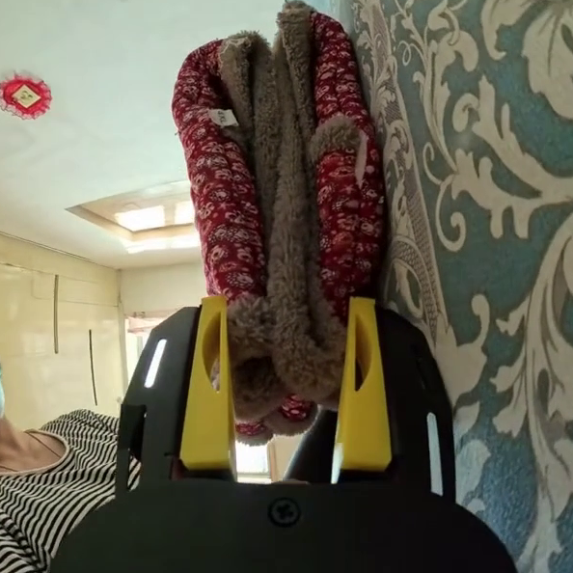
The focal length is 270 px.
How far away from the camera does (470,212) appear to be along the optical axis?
8.8 centimetres

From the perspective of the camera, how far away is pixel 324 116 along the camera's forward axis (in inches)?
8.41

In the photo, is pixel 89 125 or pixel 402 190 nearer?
pixel 402 190

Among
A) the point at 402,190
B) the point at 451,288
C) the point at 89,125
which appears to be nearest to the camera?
the point at 451,288

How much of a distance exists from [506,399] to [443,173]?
9.7 centimetres

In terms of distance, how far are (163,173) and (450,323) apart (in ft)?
6.863

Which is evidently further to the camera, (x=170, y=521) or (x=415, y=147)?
(x=415, y=147)

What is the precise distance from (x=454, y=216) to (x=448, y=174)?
20 millimetres

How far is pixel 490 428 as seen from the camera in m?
0.068

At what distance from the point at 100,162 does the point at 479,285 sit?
2.080 m

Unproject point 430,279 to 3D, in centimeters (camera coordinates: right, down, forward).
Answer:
(7.3, -0.4, 12.6)

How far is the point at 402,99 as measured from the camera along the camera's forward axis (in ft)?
0.443

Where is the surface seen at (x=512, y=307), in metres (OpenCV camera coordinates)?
(0.070, 0.005, 0.066)

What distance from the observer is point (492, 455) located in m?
0.063

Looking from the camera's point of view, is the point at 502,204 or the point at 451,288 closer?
the point at 502,204

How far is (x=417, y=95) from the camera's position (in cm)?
11.6

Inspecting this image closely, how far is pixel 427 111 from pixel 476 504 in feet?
0.567

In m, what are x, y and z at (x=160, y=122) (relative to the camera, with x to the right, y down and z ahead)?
(-0.672, -0.891, 1.217)

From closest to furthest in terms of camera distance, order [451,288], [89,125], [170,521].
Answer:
[170,521] → [451,288] → [89,125]

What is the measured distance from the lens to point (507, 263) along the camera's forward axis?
69 mm

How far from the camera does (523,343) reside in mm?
60

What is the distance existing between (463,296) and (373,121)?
0.183 meters

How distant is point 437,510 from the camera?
40mm
